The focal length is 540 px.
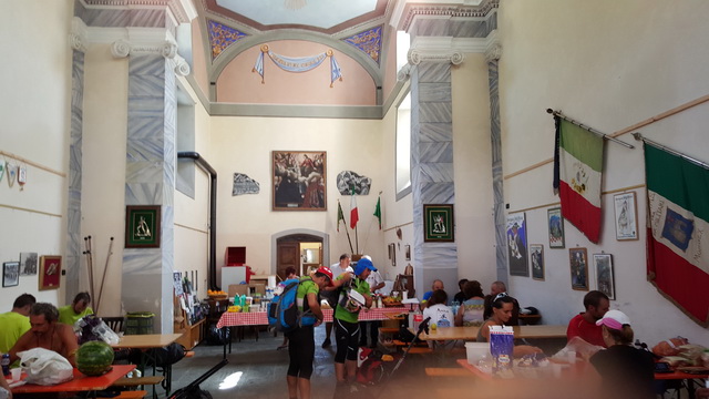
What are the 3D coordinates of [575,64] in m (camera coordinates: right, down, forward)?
(3.16, -1.93, 7.66)

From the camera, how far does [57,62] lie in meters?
8.99

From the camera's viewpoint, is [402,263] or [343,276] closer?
[343,276]

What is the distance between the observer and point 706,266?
17.0ft

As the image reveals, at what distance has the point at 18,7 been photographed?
299 inches

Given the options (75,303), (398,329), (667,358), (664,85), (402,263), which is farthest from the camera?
(402,263)

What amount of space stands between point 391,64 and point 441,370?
11195mm

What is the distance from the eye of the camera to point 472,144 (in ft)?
35.4

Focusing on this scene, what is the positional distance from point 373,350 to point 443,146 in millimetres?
4811

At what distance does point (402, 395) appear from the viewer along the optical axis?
6.70 m

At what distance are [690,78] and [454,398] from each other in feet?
13.1

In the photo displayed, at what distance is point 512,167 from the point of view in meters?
9.94

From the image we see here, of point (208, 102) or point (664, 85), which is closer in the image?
point (664, 85)

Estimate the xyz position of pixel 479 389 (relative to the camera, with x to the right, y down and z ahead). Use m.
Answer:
(1.01, 1.53, 4.32)

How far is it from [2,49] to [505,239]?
8647mm

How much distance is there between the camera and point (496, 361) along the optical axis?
4465 mm

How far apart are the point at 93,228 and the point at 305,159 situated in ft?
24.6

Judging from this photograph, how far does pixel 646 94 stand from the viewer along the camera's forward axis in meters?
6.11

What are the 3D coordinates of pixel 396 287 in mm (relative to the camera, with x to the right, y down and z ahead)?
(958, 2031, 12352)

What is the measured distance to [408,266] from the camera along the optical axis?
12.3 m

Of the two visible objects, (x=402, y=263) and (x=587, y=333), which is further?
(x=402, y=263)

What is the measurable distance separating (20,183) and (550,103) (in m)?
7.95

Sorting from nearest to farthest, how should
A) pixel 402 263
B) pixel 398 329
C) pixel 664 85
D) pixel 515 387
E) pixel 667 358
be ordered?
pixel 515 387, pixel 667 358, pixel 664 85, pixel 398 329, pixel 402 263
